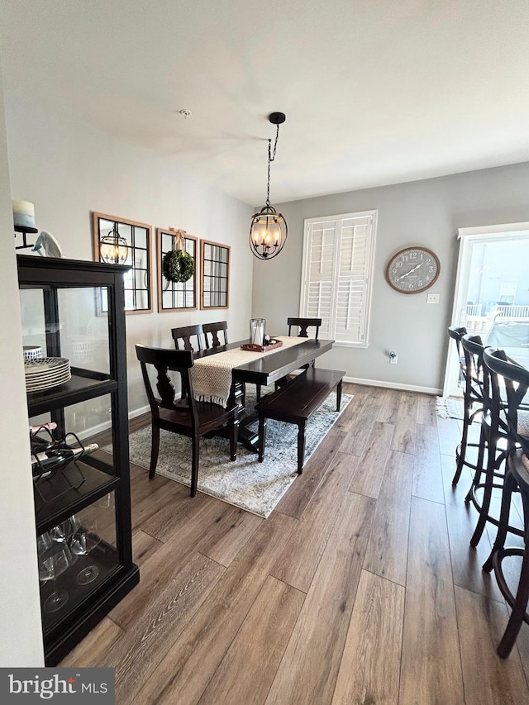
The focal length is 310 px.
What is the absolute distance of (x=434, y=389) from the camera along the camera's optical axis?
13.8 feet

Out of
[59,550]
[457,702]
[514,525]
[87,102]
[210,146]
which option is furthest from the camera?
[210,146]

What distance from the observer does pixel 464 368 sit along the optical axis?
7.10 feet

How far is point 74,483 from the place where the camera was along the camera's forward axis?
1.23 m

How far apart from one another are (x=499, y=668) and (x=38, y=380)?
75.4 inches

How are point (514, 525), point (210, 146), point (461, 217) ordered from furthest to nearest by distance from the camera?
point (461, 217), point (210, 146), point (514, 525)

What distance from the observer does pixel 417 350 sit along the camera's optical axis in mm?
4254

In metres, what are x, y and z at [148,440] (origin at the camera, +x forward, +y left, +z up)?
(2.76, 1.05, -0.79)

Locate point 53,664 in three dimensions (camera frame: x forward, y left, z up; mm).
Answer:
(1060, 731, -1079)

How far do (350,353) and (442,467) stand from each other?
8.16ft

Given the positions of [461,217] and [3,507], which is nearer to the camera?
[3,507]

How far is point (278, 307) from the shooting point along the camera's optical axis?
5.22 meters

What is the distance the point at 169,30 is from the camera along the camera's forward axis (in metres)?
1.72

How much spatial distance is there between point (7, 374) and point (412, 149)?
382 cm

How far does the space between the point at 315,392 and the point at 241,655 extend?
75.5 inches

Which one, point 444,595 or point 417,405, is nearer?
point 444,595

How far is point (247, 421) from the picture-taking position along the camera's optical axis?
2785 millimetres

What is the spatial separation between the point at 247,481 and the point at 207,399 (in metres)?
0.71

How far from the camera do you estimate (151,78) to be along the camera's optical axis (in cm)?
208

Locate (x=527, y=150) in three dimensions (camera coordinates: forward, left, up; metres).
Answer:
(3.15, -2.71, 2.08)

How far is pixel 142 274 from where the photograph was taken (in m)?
3.30

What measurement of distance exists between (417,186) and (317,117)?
7.01 feet

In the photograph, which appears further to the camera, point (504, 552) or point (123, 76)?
point (123, 76)
